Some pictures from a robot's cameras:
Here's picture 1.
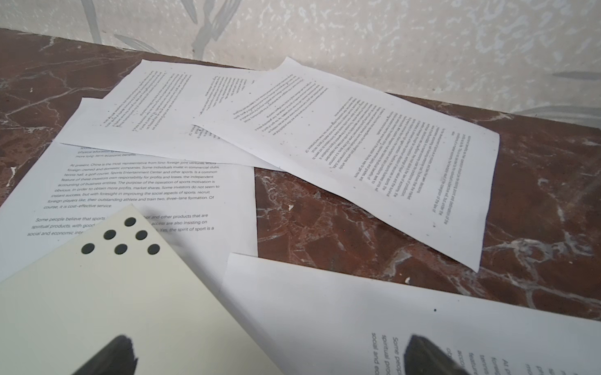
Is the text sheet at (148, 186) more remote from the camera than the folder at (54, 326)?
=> Yes
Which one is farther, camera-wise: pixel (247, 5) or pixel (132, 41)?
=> pixel (132, 41)
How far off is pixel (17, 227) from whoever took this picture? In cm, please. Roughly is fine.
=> 19
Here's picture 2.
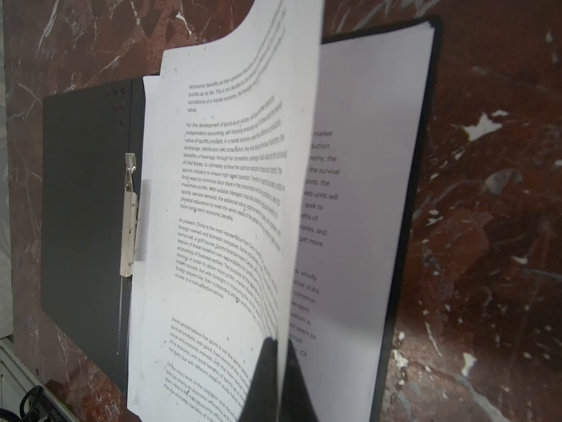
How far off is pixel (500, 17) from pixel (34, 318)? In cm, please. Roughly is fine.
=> 64
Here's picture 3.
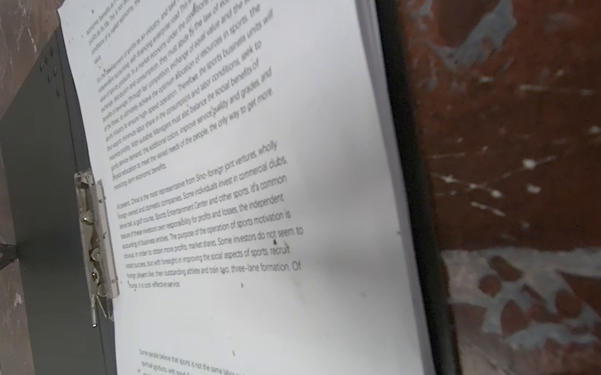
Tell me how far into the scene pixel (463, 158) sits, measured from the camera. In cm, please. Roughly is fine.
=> 10
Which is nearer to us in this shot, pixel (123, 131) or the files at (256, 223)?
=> files at (256, 223)
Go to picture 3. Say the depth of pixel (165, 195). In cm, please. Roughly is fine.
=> 18
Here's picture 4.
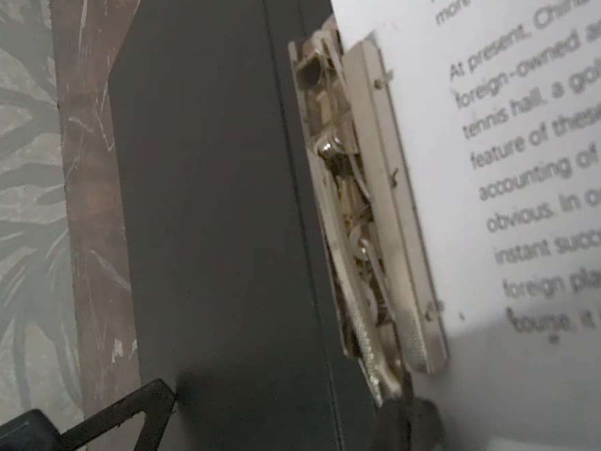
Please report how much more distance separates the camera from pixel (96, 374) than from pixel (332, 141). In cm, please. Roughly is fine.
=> 39
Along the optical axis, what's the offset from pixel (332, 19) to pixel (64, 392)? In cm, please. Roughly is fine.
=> 56
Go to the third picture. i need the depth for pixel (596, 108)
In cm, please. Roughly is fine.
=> 8
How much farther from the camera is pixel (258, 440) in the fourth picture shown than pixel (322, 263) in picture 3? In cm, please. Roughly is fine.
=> 6
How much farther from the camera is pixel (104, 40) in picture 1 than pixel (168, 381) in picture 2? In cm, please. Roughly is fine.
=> 26
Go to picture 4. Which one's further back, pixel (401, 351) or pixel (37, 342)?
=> pixel (37, 342)
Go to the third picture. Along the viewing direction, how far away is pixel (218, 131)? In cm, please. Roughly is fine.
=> 15
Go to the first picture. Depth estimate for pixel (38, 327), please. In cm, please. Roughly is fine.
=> 14
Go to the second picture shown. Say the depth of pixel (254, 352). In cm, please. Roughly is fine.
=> 16
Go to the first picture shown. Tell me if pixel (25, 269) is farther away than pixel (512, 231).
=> No
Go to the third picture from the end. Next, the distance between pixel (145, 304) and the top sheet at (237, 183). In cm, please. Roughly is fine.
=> 15
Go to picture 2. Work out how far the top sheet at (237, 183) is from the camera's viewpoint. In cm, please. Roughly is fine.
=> 17
